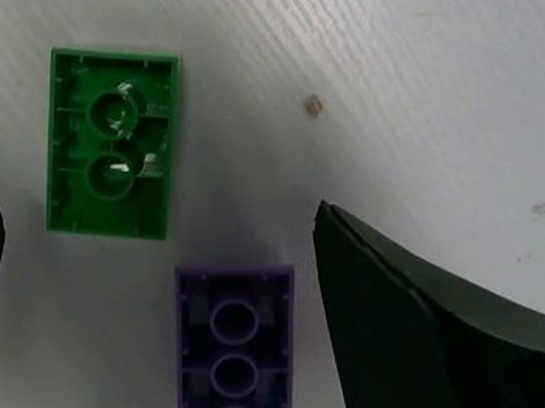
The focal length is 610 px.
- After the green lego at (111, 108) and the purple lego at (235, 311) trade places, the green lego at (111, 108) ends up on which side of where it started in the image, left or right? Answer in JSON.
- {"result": "right"}
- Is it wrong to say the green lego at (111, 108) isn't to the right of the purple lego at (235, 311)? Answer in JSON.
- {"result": "no"}
